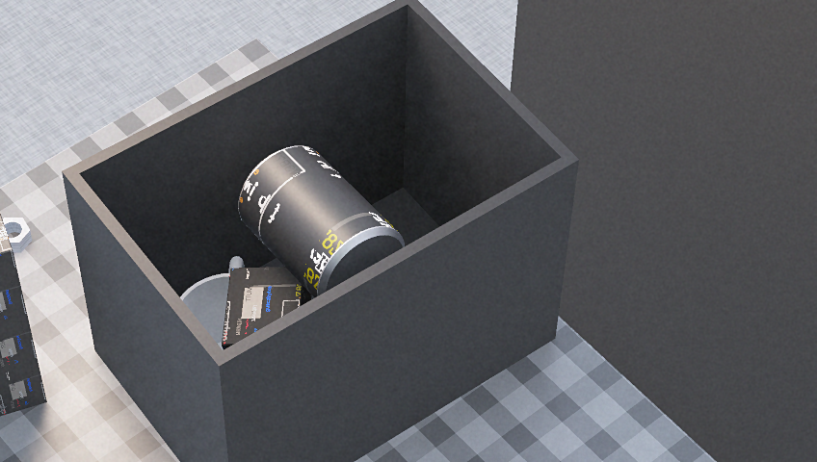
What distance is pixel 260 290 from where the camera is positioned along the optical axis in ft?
4.752

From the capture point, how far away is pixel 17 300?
1.434 meters

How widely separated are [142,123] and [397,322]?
407mm

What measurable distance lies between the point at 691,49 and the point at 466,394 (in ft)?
1.584

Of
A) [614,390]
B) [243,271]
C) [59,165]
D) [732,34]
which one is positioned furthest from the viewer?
[732,34]

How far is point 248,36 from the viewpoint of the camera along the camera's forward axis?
2695 millimetres

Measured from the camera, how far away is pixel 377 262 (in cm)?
140.4

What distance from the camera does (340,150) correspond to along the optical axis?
5.184 feet

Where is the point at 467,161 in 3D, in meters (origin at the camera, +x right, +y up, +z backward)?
(0.045, 0.054, -1.546)

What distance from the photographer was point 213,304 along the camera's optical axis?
1.530 metres

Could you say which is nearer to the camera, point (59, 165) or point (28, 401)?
point (28, 401)

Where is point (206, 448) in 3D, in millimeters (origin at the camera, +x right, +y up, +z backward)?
(-143, -154, -1427)

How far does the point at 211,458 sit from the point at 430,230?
31.4cm

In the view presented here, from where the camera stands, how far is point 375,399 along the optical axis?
1468 millimetres

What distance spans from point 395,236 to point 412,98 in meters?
0.206

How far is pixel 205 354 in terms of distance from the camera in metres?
1.315

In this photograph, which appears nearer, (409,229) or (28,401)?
(28,401)
